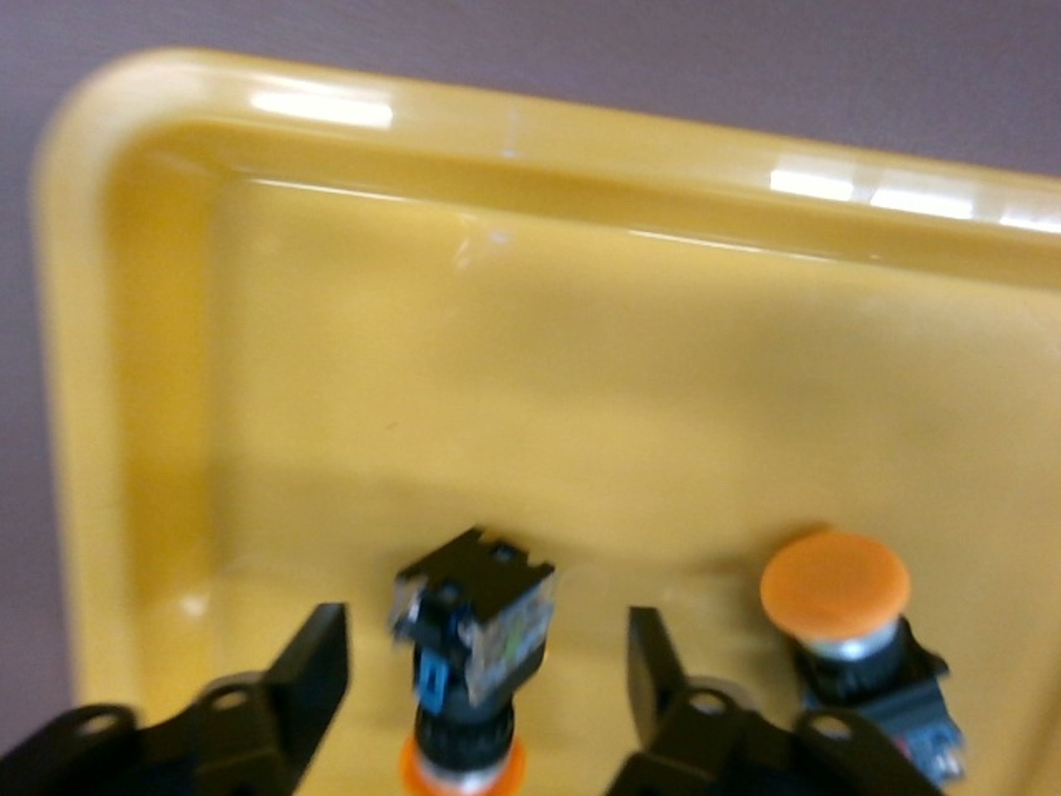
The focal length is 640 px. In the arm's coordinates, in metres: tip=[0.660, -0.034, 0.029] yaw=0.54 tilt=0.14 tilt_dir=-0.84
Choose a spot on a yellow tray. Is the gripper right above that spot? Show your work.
Yellow tray: at (370, 315)
Where the gripper would land: (492, 634)
Error right in the image: about -0.032 m
Error up in the image: about 0.079 m
Image right, in the arm's axes = (cos(yaw), sin(yaw)) = (cos(0.54), sin(0.54)) = (0.858, 0.514)
Image up, in the arm's axes = (-sin(yaw), cos(yaw)) = (-0.514, 0.858)
Move = error right * image right + error up * image up = -0.032 * (0.858, 0.514) + 0.079 * (-0.514, 0.858) = (-0.068, 0.051) m
Target = tip + move = (0.660, -0.034) + (-0.068, 0.051) = (0.592, 0.017) m
Length of the move = sqrt((-0.068)^2 + 0.051^2) = 0.085 m
Lined up (within 0.02 m)? 0.085 >= 0.02, so no
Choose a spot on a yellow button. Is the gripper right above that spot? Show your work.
Yellow button: at (838, 584)
Where the gripper would land: (492, 634)
Error right in the image: about 0.096 m
Error up in the image: about 0.004 m
Image right, in the arm's axes = (cos(yaw), sin(yaw)) = (cos(0.54), sin(0.54)) = (0.858, 0.514)
Image up, in the arm's axes = (-sin(yaw), cos(yaw)) = (-0.514, 0.858)
Move = error right * image right + error up * image up = 0.096 * (0.858, 0.514) + 0.004 * (-0.514, 0.858) = (0.080, 0.053) m
Target = tip + move = (0.660, -0.034) + (0.080, 0.053) = (0.740, 0.019) m
Length of the move = sqrt(0.080^2 + 0.053^2) = 0.096 m
Lined up (within 0.02 m)? 0.096 >= 0.02, so no
